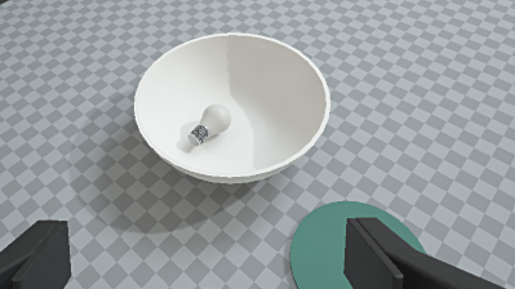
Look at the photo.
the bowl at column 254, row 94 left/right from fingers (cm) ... right 4.6
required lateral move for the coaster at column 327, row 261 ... right
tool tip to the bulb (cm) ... 21.4
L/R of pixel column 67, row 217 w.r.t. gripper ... left
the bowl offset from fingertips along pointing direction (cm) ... 26.0
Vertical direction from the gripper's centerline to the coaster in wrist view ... down
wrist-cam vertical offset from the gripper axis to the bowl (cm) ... up 1.4
